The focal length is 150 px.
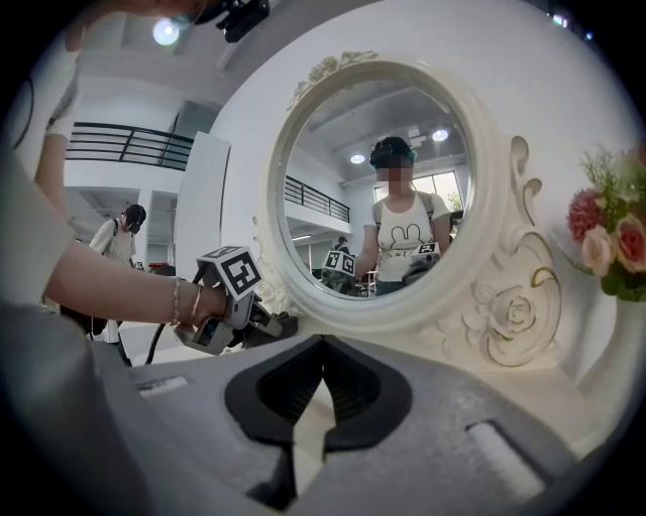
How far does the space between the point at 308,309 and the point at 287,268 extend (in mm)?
113

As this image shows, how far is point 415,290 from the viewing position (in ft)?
0.620

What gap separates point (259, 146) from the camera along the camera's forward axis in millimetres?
533

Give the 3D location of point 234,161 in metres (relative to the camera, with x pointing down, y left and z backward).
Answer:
(-0.571, 0.527, -0.739)

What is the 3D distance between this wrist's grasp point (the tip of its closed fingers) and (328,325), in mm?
190

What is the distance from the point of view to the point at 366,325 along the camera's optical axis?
227mm

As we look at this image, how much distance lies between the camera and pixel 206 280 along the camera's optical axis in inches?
8.38

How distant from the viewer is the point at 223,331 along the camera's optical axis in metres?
0.191

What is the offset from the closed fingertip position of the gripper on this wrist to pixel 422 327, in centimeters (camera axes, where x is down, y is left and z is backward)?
(4.6, -14.8, -7.9)

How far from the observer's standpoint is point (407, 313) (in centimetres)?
19.0

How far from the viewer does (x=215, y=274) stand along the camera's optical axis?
0.201m

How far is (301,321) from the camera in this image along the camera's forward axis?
336mm

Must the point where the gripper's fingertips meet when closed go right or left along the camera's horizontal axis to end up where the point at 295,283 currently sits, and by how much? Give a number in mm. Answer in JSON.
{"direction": "left", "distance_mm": 57}

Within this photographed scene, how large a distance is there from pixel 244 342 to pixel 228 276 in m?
0.143

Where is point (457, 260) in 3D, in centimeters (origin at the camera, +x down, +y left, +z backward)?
(0.3, -16.4, -15.2)

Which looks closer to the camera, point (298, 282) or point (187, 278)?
point (298, 282)

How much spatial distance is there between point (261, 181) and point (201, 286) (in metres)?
0.360

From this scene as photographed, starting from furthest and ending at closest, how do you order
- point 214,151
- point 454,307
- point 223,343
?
point 214,151 > point 223,343 > point 454,307

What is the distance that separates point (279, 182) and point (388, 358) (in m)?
0.488

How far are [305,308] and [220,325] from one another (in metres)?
0.166

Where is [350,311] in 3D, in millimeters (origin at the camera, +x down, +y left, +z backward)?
(90, -45, -245)

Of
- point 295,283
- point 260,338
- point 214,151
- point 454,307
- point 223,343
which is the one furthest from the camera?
point 214,151

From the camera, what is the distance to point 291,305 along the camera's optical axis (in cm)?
36.0

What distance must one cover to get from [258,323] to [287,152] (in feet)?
1.583

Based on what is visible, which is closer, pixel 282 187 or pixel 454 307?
pixel 454 307

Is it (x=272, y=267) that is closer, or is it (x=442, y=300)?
(x=442, y=300)

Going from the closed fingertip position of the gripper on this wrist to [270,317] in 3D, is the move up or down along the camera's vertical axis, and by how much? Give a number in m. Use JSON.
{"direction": "down", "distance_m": 0.059}
